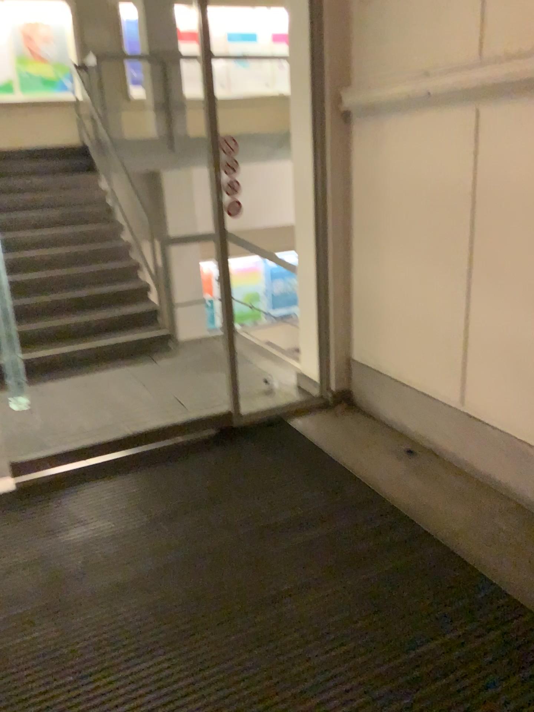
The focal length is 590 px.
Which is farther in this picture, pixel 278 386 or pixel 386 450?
pixel 278 386

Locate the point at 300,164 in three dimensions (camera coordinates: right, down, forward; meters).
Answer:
(0.20, -1.08, 3.45)

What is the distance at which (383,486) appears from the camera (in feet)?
9.30

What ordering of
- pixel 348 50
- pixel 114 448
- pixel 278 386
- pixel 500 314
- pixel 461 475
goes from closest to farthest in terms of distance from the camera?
1. pixel 500 314
2. pixel 461 475
3. pixel 348 50
4. pixel 114 448
5. pixel 278 386

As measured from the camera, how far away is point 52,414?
383cm

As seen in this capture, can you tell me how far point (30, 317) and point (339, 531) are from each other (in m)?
3.46

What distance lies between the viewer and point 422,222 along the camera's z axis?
289 centimetres

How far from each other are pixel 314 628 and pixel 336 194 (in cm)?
233

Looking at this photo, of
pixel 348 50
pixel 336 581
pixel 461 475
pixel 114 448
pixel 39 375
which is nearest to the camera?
pixel 336 581

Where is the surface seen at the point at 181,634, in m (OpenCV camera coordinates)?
(-0.29, 0.99, 2.04)

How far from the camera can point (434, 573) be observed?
2248 mm

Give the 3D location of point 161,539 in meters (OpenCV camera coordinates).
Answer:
(-0.45, 0.83, 2.57)

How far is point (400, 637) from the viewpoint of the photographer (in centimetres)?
195

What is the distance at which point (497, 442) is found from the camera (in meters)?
2.71

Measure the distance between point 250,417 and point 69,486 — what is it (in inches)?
45.4

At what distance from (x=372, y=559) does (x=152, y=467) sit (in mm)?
1359

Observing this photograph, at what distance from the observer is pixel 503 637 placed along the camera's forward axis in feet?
6.33

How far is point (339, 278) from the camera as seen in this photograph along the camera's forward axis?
3.53m

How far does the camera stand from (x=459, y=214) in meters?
2.66

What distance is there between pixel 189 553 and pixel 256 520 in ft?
1.14

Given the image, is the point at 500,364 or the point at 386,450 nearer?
the point at 500,364

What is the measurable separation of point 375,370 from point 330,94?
158 centimetres
